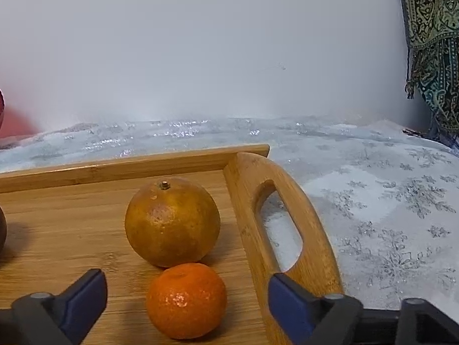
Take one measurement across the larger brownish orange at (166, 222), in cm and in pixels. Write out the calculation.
Actual size: about 5.1 cm
Edge pixels: (125, 231), (218, 212)
Size in pixels = sqrt((218 - 125)^2 + (231 - 212)^2) = 95 px
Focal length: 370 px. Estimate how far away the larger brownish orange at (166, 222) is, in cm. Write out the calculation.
Distance from the camera = focal length * actual size / size in pixels = 370 * 5.1 / 95 = 19.9 cm
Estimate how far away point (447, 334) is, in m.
0.067
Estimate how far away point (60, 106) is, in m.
0.635
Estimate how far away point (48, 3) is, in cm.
55.6
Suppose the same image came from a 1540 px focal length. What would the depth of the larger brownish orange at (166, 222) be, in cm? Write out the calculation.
Distance from the camera = focal length * actual size / size in pixels = 1540 * 5.1 / 95 = 82.7 cm
